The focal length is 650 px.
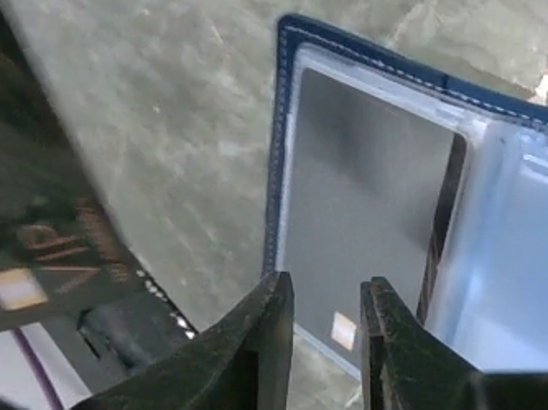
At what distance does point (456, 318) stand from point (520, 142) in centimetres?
5.5

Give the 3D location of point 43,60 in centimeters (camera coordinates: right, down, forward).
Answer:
(-10.5, -6.7, 31.3)

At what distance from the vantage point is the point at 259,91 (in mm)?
206

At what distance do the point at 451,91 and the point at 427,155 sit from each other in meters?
0.019

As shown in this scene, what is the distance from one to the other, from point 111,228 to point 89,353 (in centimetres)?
24.9

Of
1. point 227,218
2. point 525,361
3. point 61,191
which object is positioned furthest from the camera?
point 227,218

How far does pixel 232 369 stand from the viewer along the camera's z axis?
0.303ft

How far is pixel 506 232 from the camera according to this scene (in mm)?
153

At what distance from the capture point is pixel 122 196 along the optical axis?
296 millimetres

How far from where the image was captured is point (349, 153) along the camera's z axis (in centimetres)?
18.4

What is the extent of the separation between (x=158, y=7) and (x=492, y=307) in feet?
0.500

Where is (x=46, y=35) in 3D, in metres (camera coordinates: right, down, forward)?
(-0.100, -0.076, 0.302)

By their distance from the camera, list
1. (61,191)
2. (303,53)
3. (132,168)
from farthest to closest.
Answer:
(132,168), (303,53), (61,191)

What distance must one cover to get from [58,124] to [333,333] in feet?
0.400

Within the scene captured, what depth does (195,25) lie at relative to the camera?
220mm

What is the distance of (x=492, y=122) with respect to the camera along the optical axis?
0.147m

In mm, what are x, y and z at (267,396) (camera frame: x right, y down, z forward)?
(-1, 33, 112)

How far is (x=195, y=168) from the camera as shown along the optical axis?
0.246 meters

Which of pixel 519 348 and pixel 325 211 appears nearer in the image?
pixel 519 348

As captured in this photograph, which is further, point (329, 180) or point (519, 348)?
point (329, 180)

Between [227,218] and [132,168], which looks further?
[132,168]

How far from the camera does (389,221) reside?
18.1 centimetres

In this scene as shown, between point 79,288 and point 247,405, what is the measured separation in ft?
0.215
